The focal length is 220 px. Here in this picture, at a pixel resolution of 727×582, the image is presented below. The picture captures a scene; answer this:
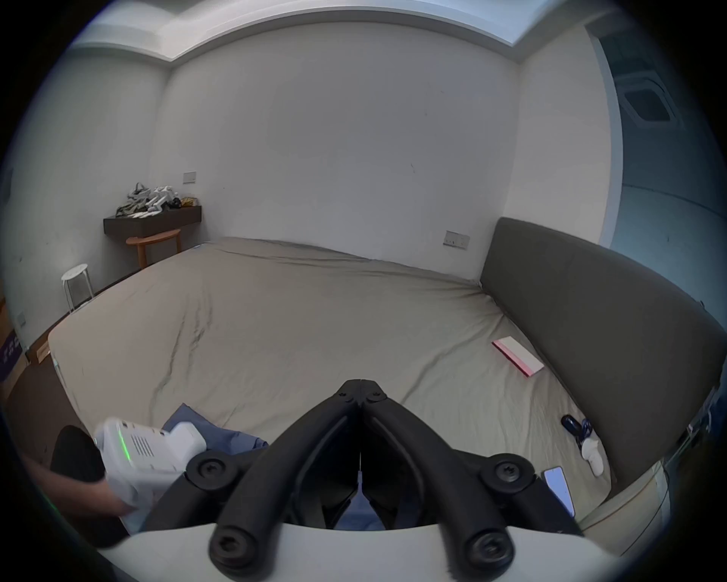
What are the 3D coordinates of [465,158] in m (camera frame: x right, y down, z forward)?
(0.655, -0.850, 1.107)

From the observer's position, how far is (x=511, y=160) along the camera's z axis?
1.053 m

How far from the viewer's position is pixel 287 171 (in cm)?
124.1

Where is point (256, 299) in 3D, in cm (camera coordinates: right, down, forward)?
(-40.8, 3.0, 75.1)

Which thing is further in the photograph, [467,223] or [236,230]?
[236,230]

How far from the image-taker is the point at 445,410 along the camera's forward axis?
0.442m

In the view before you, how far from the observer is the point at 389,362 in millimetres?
578

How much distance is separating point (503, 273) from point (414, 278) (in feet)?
1.788

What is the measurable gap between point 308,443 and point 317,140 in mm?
1518

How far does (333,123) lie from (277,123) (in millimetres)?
398

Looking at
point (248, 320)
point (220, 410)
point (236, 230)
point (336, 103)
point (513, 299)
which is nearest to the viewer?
point (220, 410)

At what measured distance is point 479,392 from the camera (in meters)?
0.499

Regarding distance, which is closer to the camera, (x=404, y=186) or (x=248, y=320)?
(x=248, y=320)

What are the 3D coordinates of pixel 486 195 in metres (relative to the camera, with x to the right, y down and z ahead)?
(0.817, -0.637, 1.185)

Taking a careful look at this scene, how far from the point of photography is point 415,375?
21.38 inches

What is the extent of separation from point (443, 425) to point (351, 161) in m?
1.395

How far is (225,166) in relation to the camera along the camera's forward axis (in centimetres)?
123.1

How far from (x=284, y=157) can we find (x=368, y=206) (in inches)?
26.73

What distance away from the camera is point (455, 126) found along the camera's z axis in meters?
1.025

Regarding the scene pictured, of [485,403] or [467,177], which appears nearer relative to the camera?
[485,403]

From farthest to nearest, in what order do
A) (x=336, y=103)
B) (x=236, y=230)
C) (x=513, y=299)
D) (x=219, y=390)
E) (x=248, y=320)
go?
1. (x=236, y=230)
2. (x=336, y=103)
3. (x=513, y=299)
4. (x=248, y=320)
5. (x=219, y=390)

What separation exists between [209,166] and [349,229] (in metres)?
1.287

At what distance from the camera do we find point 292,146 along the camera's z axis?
1.169 m
